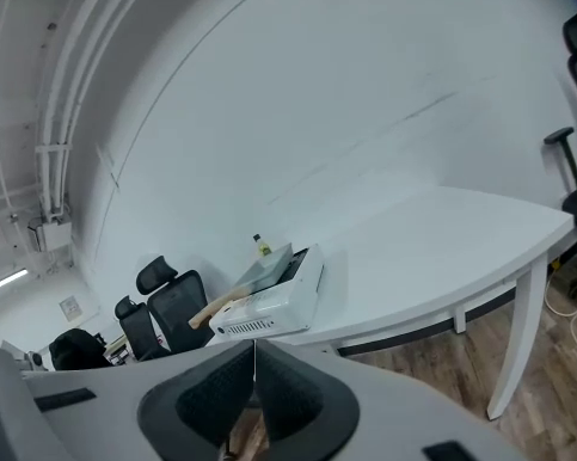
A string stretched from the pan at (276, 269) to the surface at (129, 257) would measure 86.7 in.
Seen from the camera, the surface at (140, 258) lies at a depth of 60.2 in.
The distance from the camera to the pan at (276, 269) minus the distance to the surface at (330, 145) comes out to -14.0 in.
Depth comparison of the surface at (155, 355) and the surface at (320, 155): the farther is the surface at (155, 355).
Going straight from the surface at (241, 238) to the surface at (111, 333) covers 154.1 in.
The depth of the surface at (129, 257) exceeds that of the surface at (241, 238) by 21.2 in.
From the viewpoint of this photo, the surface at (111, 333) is 84.2 in away.
